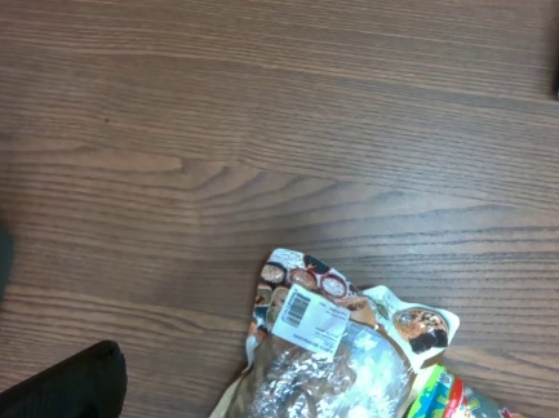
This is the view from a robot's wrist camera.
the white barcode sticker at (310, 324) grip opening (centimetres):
4.6
